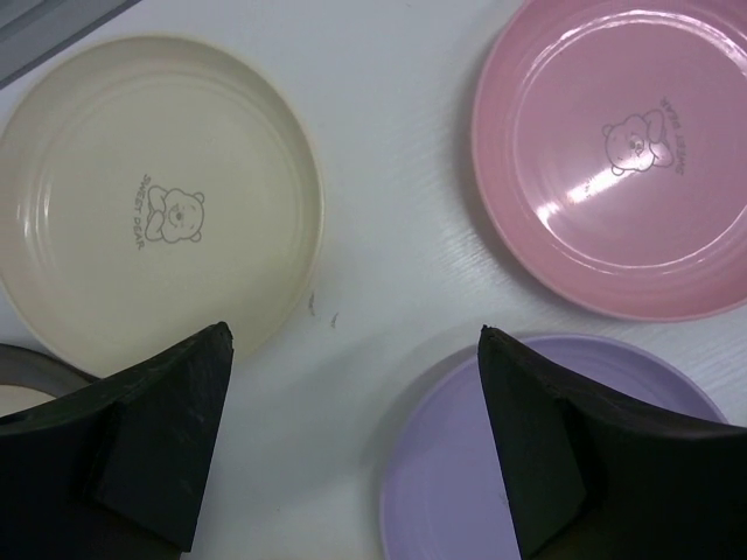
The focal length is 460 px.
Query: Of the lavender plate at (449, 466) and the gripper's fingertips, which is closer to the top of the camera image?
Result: the gripper's fingertips
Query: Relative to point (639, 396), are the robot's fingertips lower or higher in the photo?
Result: higher
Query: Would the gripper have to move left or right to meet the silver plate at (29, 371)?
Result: left
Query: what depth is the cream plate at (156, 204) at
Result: 27.6 centimetres
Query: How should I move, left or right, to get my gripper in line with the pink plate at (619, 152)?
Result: right
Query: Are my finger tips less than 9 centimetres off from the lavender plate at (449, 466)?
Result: nope
